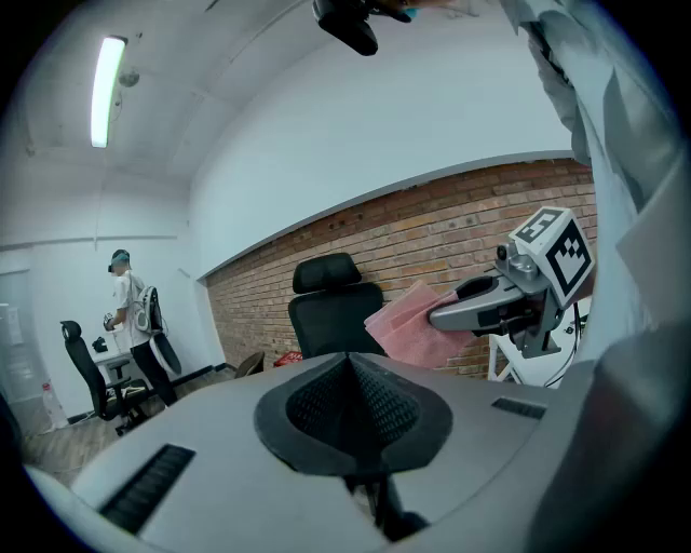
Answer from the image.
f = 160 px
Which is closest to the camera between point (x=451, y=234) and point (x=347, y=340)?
point (x=451, y=234)
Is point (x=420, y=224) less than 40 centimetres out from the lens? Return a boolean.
false
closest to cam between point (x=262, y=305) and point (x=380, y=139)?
point (x=380, y=139)
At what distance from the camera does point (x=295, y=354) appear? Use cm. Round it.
118 centimetres
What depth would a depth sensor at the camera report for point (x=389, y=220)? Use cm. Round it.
83 centimetres
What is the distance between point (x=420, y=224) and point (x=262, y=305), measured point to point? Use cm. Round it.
142 centimetres
